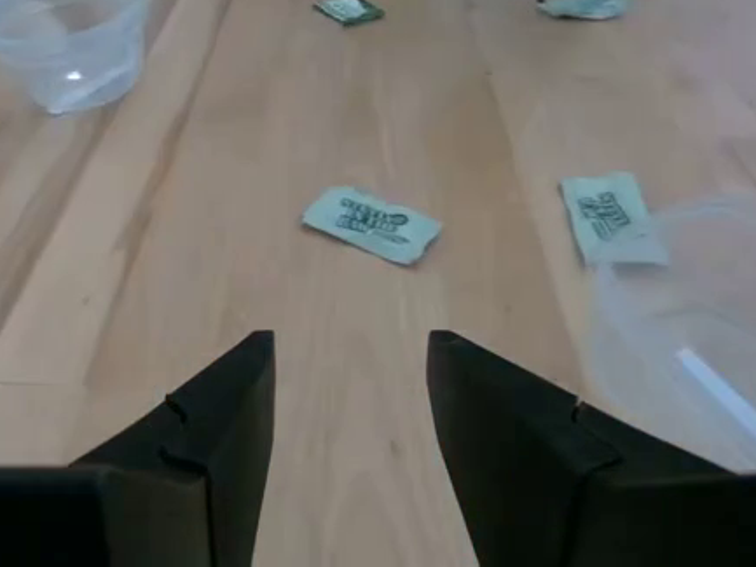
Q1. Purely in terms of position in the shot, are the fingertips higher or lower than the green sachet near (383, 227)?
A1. In the shot, the fingertips appear lower than the green sachet near (383, 227).

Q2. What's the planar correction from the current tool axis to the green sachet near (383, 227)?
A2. Go 30 millimetres right and 26 millimetres down.

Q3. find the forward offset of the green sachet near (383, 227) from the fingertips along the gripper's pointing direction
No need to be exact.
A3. About 159 millimetres.

